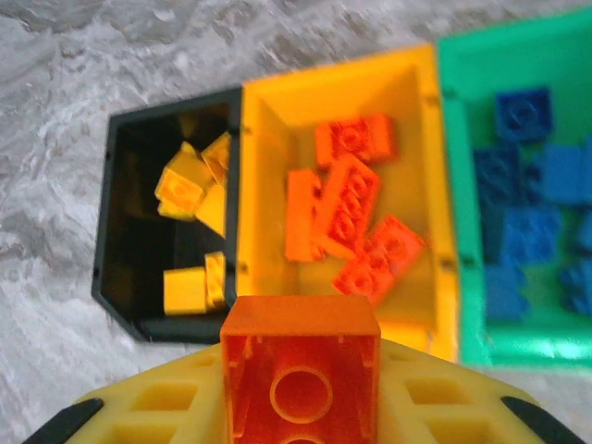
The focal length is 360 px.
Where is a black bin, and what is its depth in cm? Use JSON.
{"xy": [104, 231], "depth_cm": 26.4}
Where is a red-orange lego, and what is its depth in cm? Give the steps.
Position in the image: (301, 370)
Edge pixels: (223, 370), (377, 370)
Size in the image = 377 - 223 = 154 px
Actual size ≈ 2.9 cm
Distance from the camera = focal length · actual size / size in the image = 360 · 2.9 / 154 = 6.8 cm
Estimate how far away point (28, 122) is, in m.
0.450
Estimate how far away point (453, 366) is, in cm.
7.4
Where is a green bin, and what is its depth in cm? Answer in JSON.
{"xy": [460, 185], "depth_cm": 18.1}
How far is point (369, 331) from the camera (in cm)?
6.9
